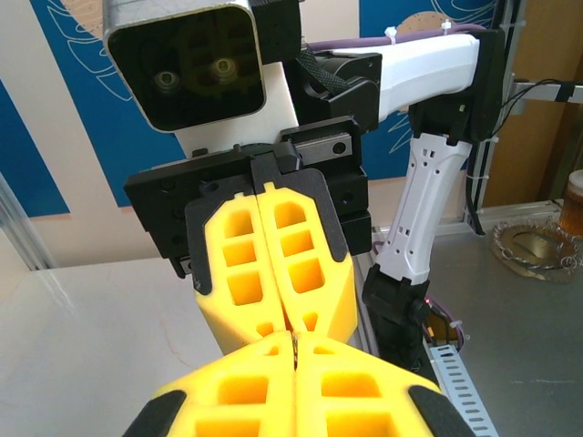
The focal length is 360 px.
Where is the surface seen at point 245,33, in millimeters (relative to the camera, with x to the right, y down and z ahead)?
(-13, -53, 102)

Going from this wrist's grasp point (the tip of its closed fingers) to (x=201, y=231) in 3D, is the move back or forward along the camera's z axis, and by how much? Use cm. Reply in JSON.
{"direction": "forward", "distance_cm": 2.9}

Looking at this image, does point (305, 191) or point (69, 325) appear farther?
point (69, 325)

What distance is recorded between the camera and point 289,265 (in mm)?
112

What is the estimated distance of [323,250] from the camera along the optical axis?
114mm

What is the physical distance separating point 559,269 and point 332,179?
69.4 cm

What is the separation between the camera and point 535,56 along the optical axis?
841 millimetres

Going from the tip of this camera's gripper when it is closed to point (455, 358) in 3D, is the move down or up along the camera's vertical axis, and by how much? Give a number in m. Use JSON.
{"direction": "down", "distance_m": 0.179}

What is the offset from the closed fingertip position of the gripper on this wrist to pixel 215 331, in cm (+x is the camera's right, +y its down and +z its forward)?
(-2.5, 0.0, 1.7)

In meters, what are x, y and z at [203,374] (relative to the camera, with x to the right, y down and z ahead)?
(-0.017, 0.031, 0.070)

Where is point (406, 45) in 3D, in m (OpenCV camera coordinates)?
(0.102, -0.154, 0.316)

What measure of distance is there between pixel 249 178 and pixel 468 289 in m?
0.63

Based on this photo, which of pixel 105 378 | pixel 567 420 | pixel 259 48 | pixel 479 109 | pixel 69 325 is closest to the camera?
pixel 259 48

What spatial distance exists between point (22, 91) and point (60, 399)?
1.814 ft

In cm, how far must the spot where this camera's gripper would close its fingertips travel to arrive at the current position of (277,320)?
1.3

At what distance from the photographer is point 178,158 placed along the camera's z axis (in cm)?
74.4

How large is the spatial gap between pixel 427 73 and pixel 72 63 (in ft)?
2.06

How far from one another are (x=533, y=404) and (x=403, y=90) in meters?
0.46

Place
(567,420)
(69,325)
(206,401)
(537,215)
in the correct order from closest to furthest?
1. (206,401)
2. (567,420)
3. (69,325)
4. (537,215)

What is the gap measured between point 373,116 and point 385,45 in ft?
0.35

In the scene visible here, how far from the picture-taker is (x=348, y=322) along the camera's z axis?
0.374 ft

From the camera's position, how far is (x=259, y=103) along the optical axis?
126 mm

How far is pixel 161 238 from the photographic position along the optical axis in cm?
15.6

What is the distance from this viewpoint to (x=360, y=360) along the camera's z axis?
0.07m

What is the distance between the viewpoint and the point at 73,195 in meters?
0.78

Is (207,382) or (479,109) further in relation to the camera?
(479,109)

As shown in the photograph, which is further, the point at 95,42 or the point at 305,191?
the point at 95,42
